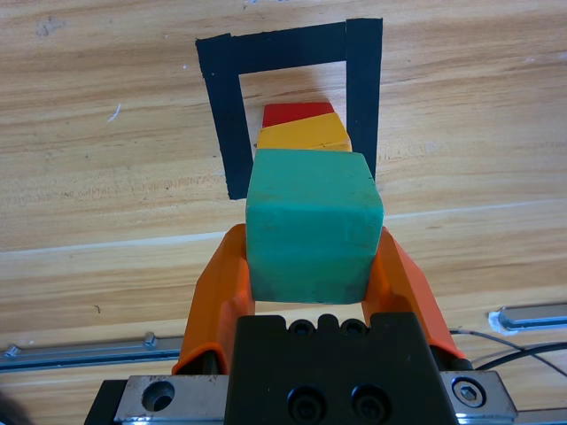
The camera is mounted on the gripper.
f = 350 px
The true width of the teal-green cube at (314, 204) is 4 cm.
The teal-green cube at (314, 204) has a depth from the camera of 10 cm.
